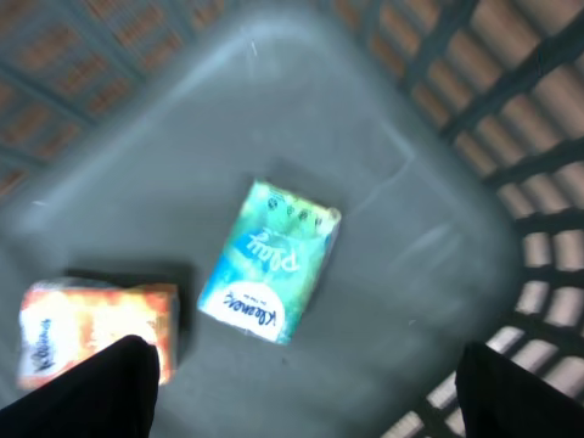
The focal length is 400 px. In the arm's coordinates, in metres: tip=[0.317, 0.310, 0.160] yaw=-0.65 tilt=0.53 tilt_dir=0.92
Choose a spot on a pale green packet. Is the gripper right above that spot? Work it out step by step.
Pale green packet: pixel (257, 292)
Spot straight below the gripper: (300, 301)
Error right in the picture ≈ -0.022 m
Error up in the picture ≈ 0.004 m
Picture right, in the arm's axes = (cos(yaw), sin(yaw)) = (cos(-0.65), sin(-0.65)) = (0.796, -0.605)
Picture up, in the arm's axes = (-sin(yaw), cos(yaw)) = (0.605, 0.796)
Move = error right × picture right + error up × picture up = -0.022 × (0.796, -0.605) + 0.004 × (0.605, 0.796) = (-0.015, 0.016) m
Target = tip + move = (0.317, 0.310) + (-0.015, 0.016) = (0.302, 0.326) m
Length of the move = √((-0.015)² + 0.016²) = 0.022 m
Lined up (within 0.02 m)? 0.022 ≥ 0.02, so no
